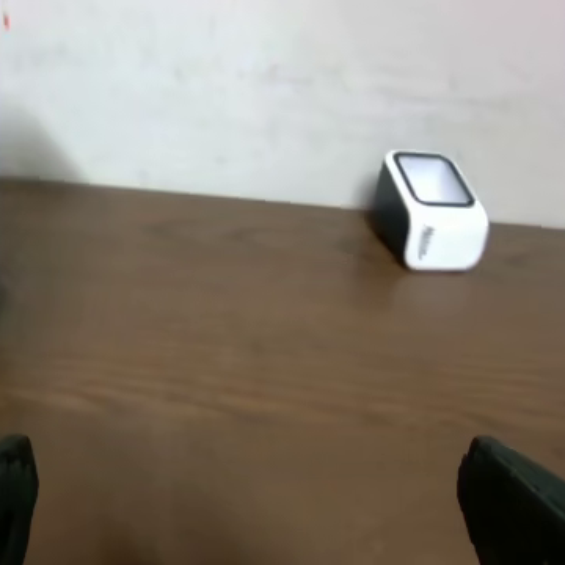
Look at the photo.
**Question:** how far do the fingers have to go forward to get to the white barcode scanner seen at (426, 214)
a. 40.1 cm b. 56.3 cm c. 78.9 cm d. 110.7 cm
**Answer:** a. 40.1 cm

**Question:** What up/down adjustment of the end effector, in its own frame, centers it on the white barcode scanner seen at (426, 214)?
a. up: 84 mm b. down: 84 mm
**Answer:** b. down: 84 mm

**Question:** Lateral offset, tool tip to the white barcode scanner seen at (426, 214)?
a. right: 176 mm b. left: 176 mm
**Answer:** a. right: 176 mm

